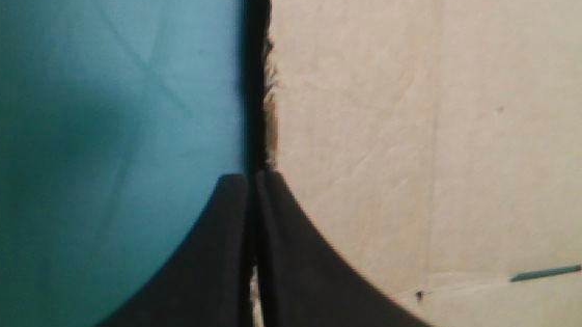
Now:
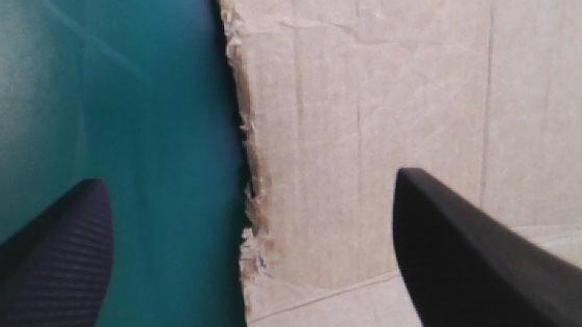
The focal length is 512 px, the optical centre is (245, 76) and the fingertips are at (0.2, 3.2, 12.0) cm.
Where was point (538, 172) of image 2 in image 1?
[466, 227]
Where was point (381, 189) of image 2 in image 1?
[362, 227]
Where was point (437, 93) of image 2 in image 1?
[402, 154]
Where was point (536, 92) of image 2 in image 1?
[464, 163]
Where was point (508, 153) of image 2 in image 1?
[446, 209]
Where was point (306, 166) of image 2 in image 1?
[311, 200]
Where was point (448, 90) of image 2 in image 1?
[409, 153]
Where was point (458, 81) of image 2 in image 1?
[415, 147]
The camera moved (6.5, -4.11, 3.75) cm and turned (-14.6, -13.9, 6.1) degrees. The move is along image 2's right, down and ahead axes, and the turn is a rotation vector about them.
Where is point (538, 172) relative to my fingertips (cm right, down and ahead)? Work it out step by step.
In image 1: (466, 227)
Lens distortion: small
Corrected for the turn = (466, 227) rotated by (14.6, 13.9, -6.1) degrees = (632, 70)
Shift in y = 70 − 172 = -102 px
Pixels from centre = 70 − 76 = -6 px
Depth = (focal length × move down − pixels from centre × move ahead) ÷ shift = (512 × (-4.11) − (-6) × 3.75) ÷ (-102) = (-2104.32 − (-22.5)) ÷ (-102) = -2081.82 ÷ (-102) = 20.4 cm
Right of the camera ≈ 11.5 cm
Down from the camera ≈ 3.8 cm
From the fingertips = (right, down, depth) − fingertips = (11.5, 3.8, 20.4) − (0.2, 3.2, 12.0) = (11.3, 0.6, 8.4) cm
Is that point where the fingertips would close? no
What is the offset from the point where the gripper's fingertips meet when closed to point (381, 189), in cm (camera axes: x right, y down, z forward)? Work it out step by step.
In image 1: (362, 227)
Lens distortion: small
Corrected for the turn = (362, 227) rotated by (14.6, 13.9, -6.1) degrees = (506, 79)
Shift in x = 506 − 381 = 125 px
Pixels from centre = 506 − 245 = 261 px
Depth = (focal length × move right − pixels from centre × move ahead) ÷ shift = (512 × 6.5 − 261 × 3.75) ÷ 125 = (3328 − 978.75) ÷ 125 = 2349.25 ÷ 125 = 18.8 cm
Right of the camera = (x − centre x) × depth ÷ focal length = (381 − 245) × 18.8 ÷ 512 = 5.0 cm
Down from the camera = (y − centre y) × depth ÷ focal length = (189 − 76) × 18.8 ÷ 512 = 4.1 cm
From the fingertips = (right, down, depth) − fingertips = (5.0, 4.1, 18.8) − (0.2, 3.2, 12.0) = (4.8, 0.9, 6.8) cm
Is that point where the fingertips would close? no
